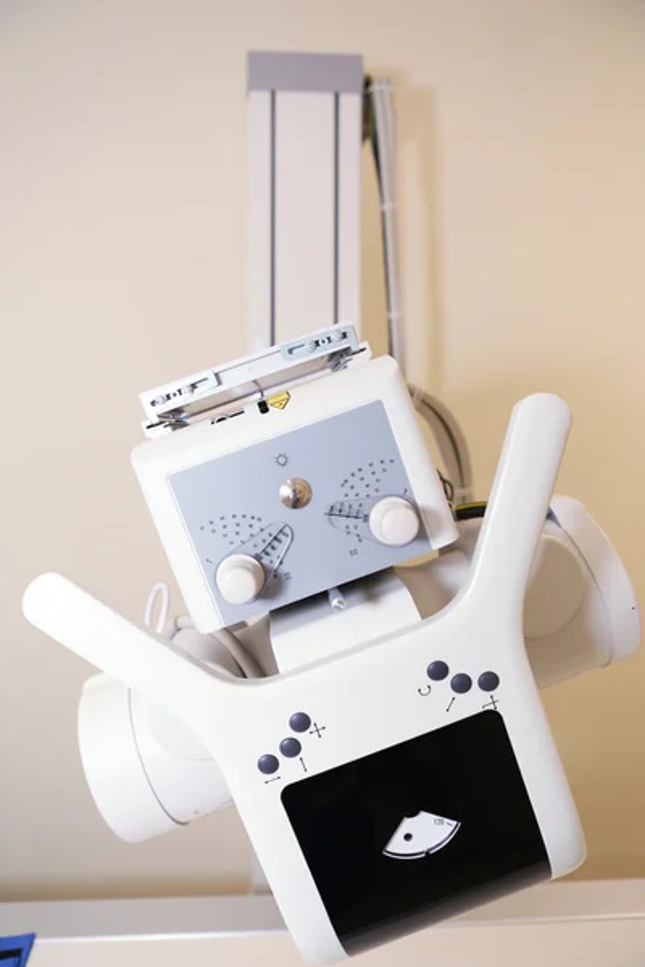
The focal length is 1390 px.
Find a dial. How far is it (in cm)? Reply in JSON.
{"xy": [253, 564], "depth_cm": 111.2}
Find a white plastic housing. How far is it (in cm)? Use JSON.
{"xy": [274, 427], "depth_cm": 112.7}
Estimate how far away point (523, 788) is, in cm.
113.4
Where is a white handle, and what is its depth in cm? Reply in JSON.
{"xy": [520, 500], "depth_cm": 113.8}
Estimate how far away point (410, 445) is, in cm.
113.5
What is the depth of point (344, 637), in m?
1.172
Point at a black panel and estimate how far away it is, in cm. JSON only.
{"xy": [437, 805], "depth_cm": 112.5}
